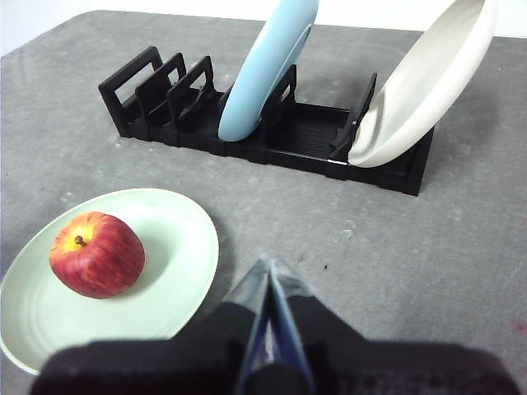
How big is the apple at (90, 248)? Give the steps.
Physical span ≈ 7.4 cm
Edges: (66, 225), (128, 286)
Span in pixels = sqrt((128 - 66)^2 + (286 - 225)^2) = 87 px
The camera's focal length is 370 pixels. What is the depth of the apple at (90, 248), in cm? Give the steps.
Depth = focal length * physical span / span in pixels = 370 * 7.4 / 87 = 31.5 cm
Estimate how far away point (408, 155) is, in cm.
37.3
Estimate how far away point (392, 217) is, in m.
0.378
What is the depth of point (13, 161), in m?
0.507
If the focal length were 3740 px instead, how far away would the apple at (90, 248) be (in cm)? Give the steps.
Depth = focal length * physical span / span in pixels = 3740 * 7.4 / 87 = 318.1 cm
